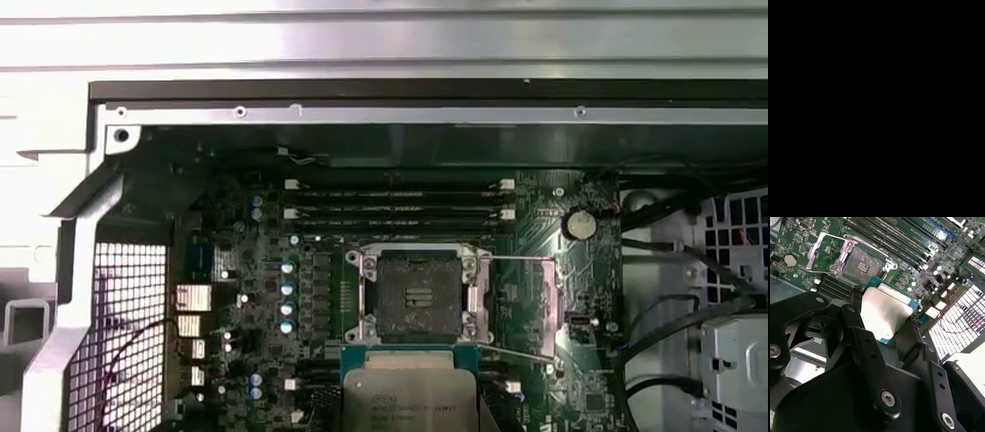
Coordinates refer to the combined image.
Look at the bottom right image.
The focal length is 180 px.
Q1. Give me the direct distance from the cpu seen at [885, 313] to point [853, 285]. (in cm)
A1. 19.6

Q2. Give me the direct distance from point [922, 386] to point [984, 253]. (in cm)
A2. 24.5

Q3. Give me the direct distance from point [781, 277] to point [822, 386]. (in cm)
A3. 31.5

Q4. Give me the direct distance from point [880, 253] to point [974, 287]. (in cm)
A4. 16.0

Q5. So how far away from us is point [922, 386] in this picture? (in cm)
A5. 8.7

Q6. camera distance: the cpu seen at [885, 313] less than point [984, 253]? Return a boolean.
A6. true

